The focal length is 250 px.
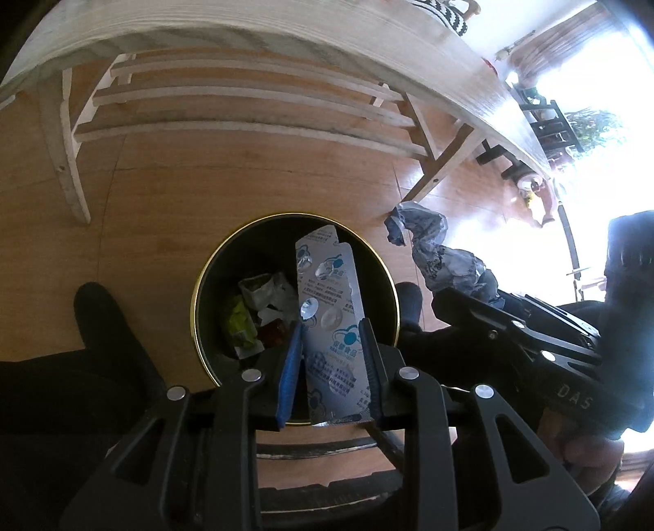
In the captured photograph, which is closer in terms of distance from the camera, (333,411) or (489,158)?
(333,411)

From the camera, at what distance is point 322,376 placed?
0.104 meters

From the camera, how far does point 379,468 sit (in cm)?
49.4

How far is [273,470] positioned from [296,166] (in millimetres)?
720

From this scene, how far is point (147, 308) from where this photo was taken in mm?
385

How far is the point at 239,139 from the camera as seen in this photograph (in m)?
0.549

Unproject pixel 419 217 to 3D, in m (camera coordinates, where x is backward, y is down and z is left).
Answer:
(-0.146, -0.029, -0.056)

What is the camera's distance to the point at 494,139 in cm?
22.1

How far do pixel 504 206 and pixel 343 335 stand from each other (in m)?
1.439

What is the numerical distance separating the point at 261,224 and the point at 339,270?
16.3cm

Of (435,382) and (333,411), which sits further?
(333,411)

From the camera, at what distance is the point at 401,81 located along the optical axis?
0.147 metres

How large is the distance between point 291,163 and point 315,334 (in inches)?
22.20

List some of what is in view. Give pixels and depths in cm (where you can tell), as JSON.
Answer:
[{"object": "wooden table", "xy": [287, 36]}, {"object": "silver blister pack", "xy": [327, 302], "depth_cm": 12.4}]

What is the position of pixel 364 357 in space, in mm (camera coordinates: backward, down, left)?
(-96, 37, -15)

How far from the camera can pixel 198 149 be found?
0.496 metres

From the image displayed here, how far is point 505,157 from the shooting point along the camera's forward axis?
1.350 meters

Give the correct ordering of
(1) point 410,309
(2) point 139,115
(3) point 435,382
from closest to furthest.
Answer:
(3) point 435,382 → (2) point 139,115 → (1) point 410,309
